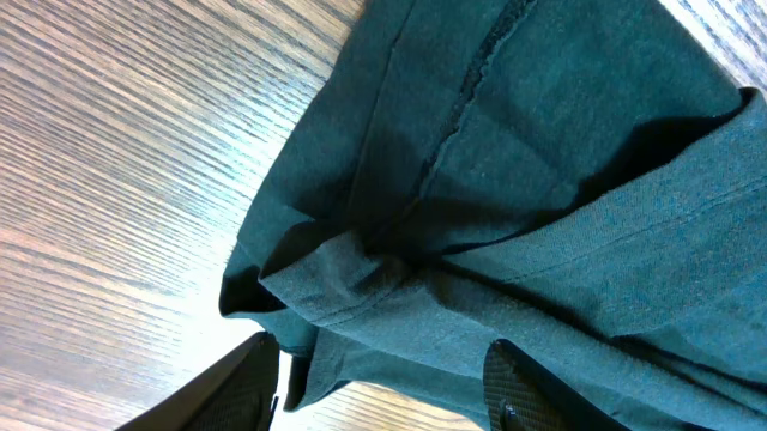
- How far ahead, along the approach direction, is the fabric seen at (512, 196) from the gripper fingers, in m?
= 0.049
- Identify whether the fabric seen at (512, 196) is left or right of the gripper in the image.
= right
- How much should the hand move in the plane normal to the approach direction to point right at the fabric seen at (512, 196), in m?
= 0.043 to the right, then 0.021 up
